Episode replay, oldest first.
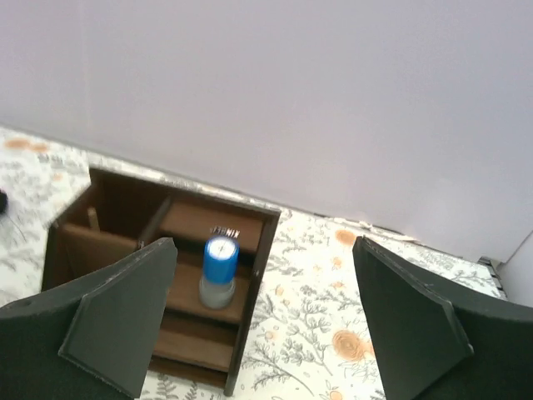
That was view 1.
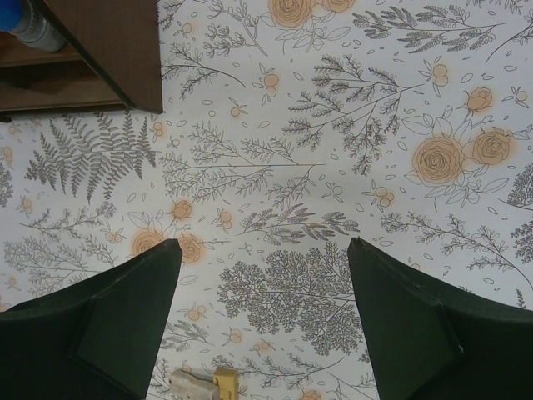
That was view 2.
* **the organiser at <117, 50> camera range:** 244 millimetres
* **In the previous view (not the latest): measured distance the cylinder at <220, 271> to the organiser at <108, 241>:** 101 millimetres
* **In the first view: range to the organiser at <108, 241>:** 278 millimetres
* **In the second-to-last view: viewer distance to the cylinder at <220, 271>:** 264 millimetres
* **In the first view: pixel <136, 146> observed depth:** 629 millimetres
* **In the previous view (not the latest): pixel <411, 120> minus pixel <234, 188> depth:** -132 millimetres
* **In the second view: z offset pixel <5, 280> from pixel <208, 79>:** 70 millimetres
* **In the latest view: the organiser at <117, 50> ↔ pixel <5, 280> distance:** 303 millimetres
